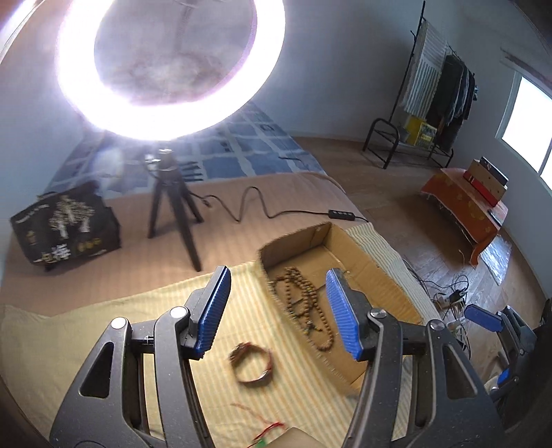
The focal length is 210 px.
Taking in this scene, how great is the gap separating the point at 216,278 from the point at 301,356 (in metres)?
0.241

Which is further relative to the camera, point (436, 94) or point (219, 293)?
point (436, 94)

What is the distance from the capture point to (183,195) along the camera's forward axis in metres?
0.336

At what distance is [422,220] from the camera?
1192mm

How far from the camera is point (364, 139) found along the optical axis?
2060 mm

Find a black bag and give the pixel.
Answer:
[66,227]

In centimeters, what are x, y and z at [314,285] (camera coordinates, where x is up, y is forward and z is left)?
(-11.5, 34.5, -6.5)

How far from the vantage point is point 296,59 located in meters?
1.292

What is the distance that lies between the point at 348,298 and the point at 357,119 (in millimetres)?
2192

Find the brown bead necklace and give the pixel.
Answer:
(304, 303)

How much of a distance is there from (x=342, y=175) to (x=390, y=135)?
764 millimetres

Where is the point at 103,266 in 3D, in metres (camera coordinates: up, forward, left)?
(-0.090, 0.291, 0.322)

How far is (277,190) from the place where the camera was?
21.43 inches

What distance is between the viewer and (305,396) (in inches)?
8.38

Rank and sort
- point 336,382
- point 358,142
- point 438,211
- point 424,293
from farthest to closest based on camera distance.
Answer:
point 358,142 > point 438,211 > point 424,293 > point 336,382

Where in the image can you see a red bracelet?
(251,365)

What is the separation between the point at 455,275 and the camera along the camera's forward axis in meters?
0.859

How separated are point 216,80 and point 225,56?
33 mm

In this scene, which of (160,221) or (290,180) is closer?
(160,221)

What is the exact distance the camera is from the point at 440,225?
1.195 m
